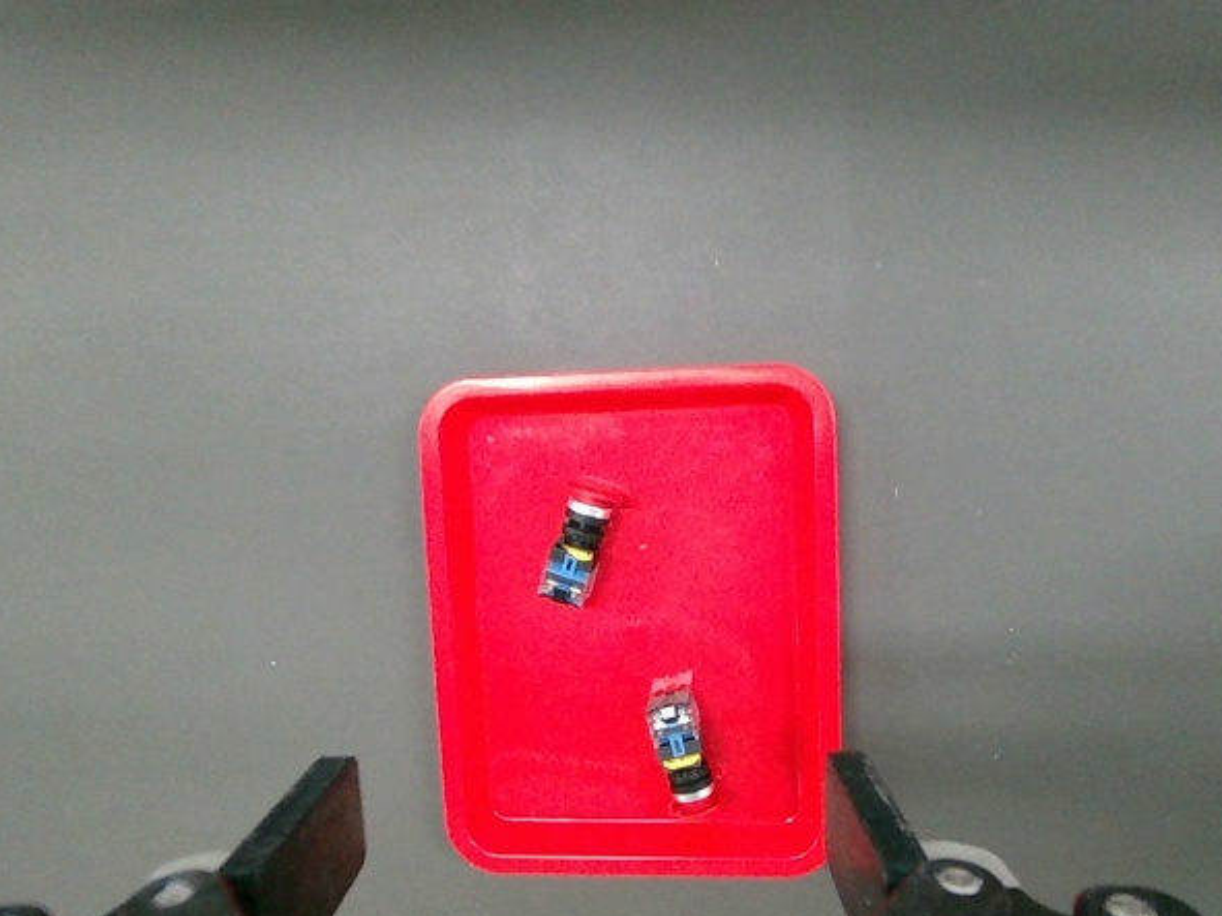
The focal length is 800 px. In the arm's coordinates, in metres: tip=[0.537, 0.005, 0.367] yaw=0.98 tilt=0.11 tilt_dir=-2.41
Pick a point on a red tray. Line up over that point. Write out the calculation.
Red tray: at (716, 460)
Going straight down, the gripper lands at: (692, 563)
Error right in the image ≈ 0.017 m
Error up in the image ≈ 0.068 m
Image right, in the arm's axes = (cos(yaw), sin(yaw)) = (cos(0.98), sin(0.98)) = (0.557, 0.830)
Image up, in the arm's axes = (-sin(yaw), cos(yaw)) = (-0.830, 0.557)
Move = error right · image right + error up · image up = 0.017 · (0.557, 0.830) + 0.068 · (-0.830, 0.557) = (-0.047, 0.052) m
Target = tip + move = (0.537, 0.005) + (-0.047, 0.052) = (0.490, 0.057) m
Length of the move = √((-0.047)² + 0.052²) = 0.070 m
Lined up to begin with (within 0.02 m)? 0.070 ≥ 0.02, so no
